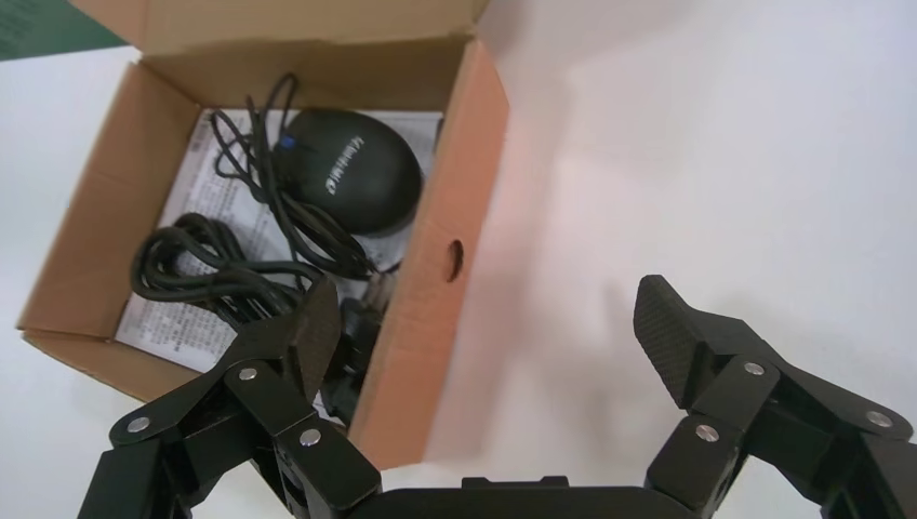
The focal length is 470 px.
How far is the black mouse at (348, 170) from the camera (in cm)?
23.3
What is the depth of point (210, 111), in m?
0.325
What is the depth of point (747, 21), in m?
0.206
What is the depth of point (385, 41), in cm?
21.8
